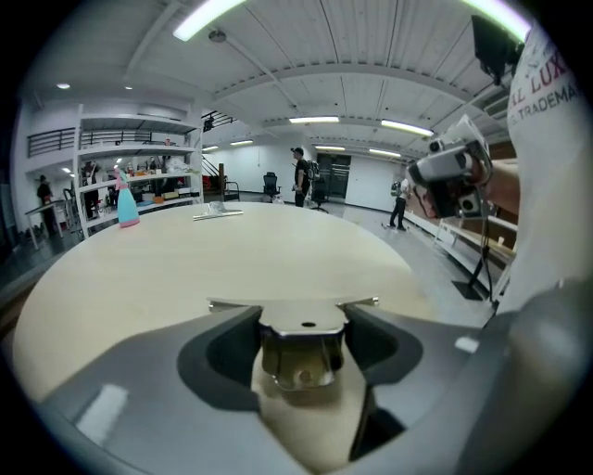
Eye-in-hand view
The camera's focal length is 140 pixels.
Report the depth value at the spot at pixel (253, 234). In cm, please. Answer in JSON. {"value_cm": 34.4}
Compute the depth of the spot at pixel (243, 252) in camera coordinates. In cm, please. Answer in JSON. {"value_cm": 25.5}
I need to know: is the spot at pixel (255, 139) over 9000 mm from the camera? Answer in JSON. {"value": false}
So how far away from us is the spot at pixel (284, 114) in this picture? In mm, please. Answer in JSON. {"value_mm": 2935}
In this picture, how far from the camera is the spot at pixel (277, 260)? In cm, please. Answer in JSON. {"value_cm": 24.4}
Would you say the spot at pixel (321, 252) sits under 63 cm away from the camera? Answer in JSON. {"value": true}
